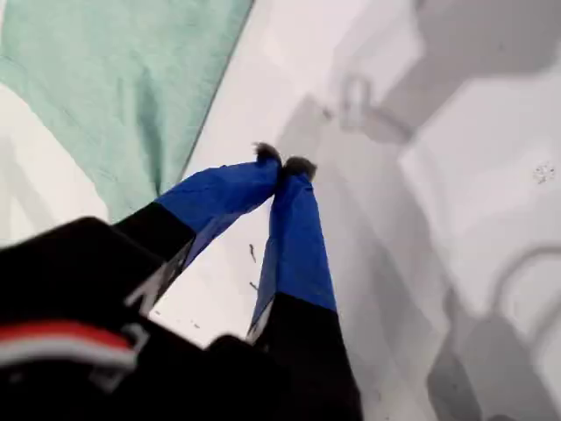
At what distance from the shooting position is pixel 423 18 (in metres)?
0.149

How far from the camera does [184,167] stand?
0.252m

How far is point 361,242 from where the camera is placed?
190mm

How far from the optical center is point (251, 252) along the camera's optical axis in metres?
0.238

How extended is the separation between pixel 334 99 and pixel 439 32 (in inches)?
1.85

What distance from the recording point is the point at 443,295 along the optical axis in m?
0.173

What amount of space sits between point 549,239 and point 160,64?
0.654 ft

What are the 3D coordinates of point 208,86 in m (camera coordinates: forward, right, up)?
(0.219, -0.035, 0.063)

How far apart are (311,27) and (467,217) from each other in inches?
3.83

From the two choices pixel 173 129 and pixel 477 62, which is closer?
pixel 477 62

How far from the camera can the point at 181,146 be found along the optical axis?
0.245 m

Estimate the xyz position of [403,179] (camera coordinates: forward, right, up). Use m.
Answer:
(0.170, 0.050, 0.012)

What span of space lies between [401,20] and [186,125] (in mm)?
128

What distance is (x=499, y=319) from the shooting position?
0.161 meters

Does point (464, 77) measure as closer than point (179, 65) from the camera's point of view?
Yes

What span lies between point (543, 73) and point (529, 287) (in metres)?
0.072

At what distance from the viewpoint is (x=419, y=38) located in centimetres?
15.2

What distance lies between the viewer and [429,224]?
0.168 meters

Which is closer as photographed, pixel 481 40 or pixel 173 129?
pixel 481 40

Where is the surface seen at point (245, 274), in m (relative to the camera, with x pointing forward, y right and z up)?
(0.246, -0.018, -0.037)

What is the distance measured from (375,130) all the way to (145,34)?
14.5cm
